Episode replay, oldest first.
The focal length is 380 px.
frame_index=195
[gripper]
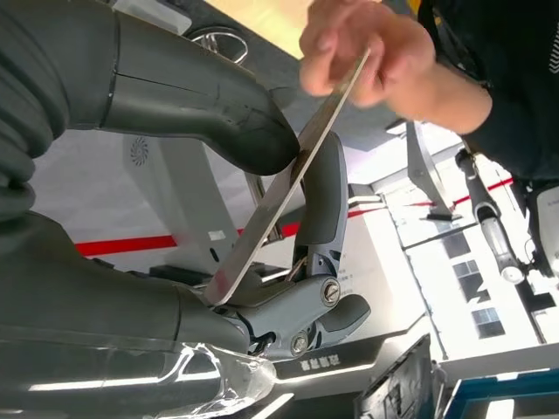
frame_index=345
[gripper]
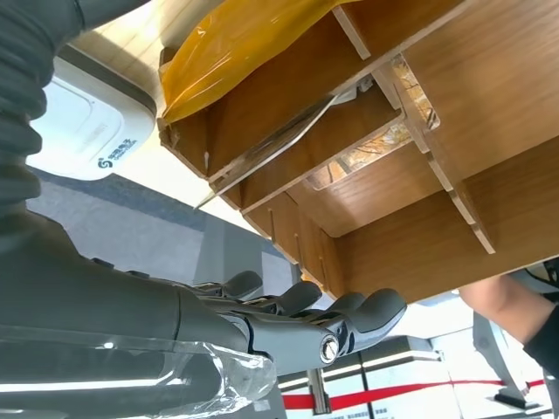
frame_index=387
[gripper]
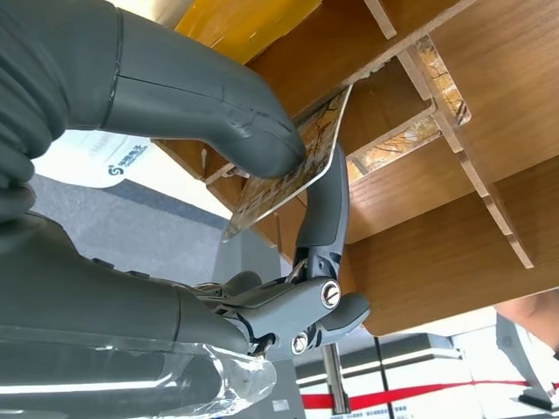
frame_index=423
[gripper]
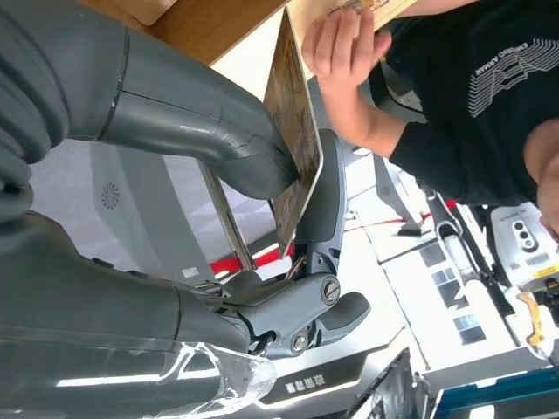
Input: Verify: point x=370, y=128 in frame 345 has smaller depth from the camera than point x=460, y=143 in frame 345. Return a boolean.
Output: True
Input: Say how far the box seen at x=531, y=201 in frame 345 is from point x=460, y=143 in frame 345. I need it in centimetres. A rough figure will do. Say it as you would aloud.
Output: Five centimetres
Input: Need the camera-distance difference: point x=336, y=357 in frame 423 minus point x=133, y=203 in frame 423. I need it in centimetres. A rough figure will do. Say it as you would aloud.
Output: Four hundred thirty-five centimetres
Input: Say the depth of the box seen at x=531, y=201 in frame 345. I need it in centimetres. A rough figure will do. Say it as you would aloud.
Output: Twenty centimetres
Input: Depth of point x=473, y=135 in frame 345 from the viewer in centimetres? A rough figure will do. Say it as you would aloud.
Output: Twenty-one centimetres
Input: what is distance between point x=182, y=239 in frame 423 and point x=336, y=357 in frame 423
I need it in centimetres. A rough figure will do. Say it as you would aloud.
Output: Four hundred ninety-three centimetres
